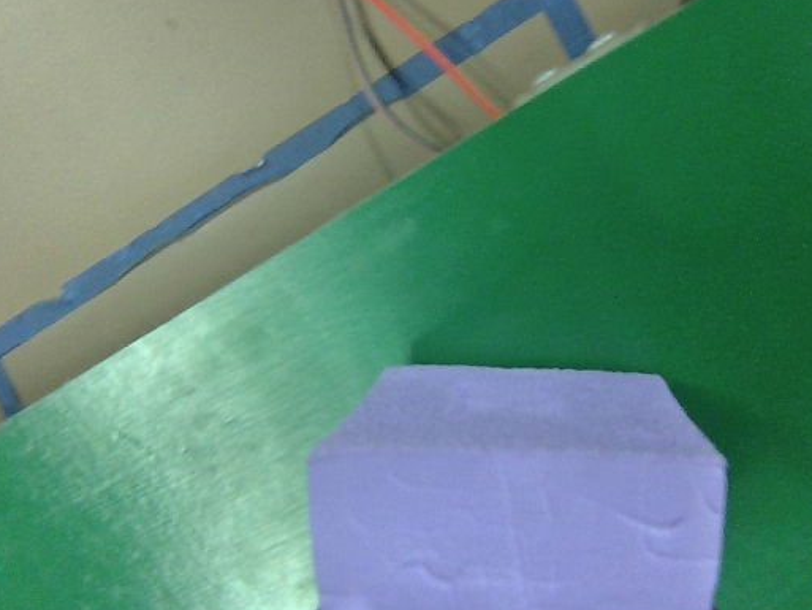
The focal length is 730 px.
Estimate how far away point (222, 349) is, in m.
0.180
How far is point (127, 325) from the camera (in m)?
0.260
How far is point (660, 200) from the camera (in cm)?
15.7
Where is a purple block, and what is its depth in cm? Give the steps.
Pixel: (516, 523)
Edges: (312, 533), (720, 533)
Apparent size = 720 - 312 = 408 px
Physical size ~ 6.4 cm
Distance from the camera = focal length * physical size / apparent size = 730 * 6.4 / 408 = 11.5 cm
